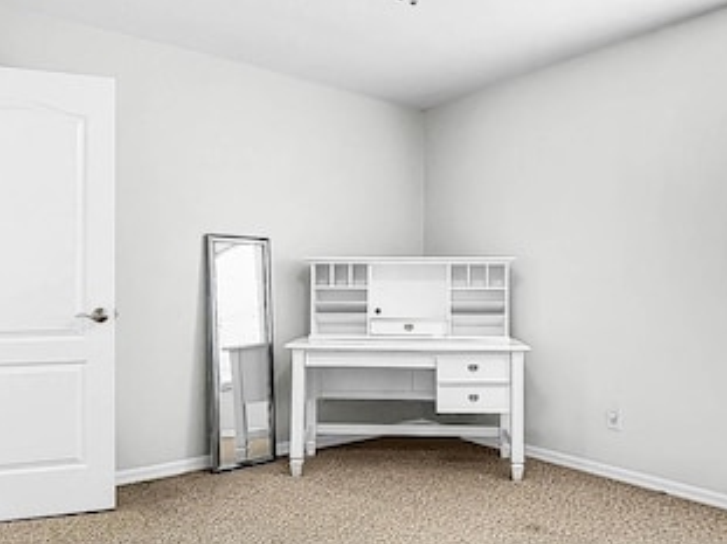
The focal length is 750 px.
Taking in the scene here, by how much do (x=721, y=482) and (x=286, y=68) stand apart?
3411mm

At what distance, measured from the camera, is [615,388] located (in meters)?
4.10

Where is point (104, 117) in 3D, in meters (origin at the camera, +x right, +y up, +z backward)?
(-1.25, 0.75, -3.70)

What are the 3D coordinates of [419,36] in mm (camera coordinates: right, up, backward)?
(312, 1277, -4035)

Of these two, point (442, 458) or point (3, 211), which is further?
point (442, 458)

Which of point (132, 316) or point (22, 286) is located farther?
point (132, 316)

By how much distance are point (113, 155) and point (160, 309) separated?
0.98 meters

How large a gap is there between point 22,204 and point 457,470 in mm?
2727

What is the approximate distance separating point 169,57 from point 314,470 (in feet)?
8.33

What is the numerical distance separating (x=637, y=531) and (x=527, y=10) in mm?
2498

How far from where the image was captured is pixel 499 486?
3.99m

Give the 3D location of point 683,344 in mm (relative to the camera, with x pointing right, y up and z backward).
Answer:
(1652, -374, -3744)

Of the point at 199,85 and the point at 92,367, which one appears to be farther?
the point at 199,85

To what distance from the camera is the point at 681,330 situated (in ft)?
12.3

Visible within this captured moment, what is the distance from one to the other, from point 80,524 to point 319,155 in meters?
2.69

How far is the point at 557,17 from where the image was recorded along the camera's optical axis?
3.71 m

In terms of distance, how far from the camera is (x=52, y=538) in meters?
3.25

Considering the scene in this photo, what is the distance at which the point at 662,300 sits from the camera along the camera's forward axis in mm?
3855

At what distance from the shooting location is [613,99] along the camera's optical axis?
4.11 meters

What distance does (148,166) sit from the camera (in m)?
4.28

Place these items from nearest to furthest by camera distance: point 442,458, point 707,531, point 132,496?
point 707,531, point 132,496, point 442,458

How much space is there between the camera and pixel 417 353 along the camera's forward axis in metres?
4.21

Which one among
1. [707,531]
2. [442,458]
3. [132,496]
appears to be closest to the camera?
[707,531]
